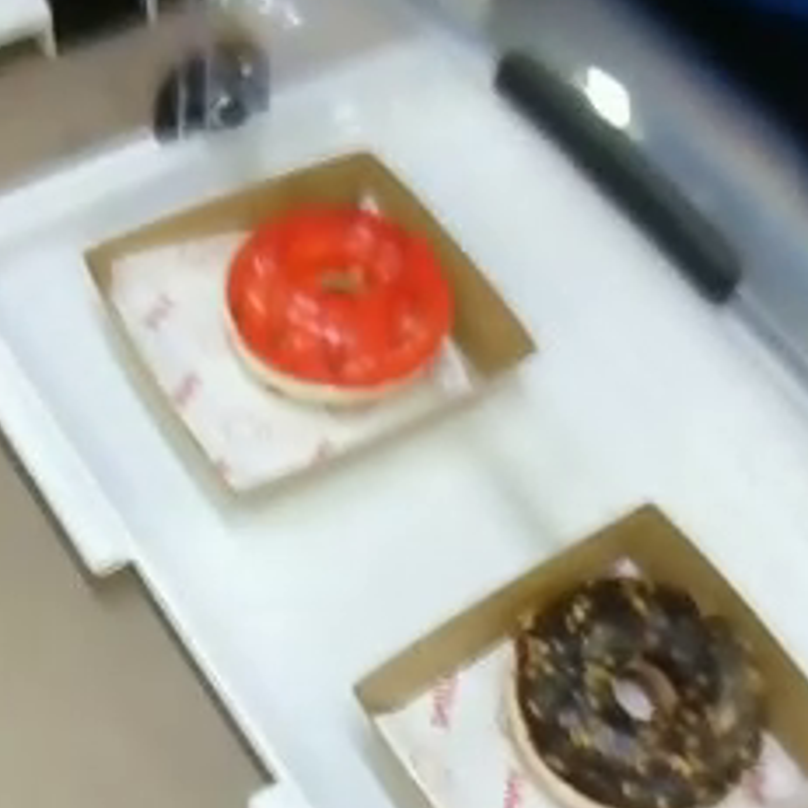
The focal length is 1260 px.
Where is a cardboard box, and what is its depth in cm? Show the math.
Pixel: (295, 435)
Endpoints: (146, 385), (460, 248)
Size in the image = √((460 − 146)² + (385 − 248)²) = 343 px
Real size ≈ 14.3 cm
Depth = focal length × real size ÷ size in the image = 1260 × 14.3 ÷ 343 = 52.5 cm
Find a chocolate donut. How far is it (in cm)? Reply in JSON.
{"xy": [638, 694], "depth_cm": 43.2}
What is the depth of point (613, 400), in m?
0.52
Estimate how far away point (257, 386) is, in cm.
51.0
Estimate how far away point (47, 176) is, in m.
0.57
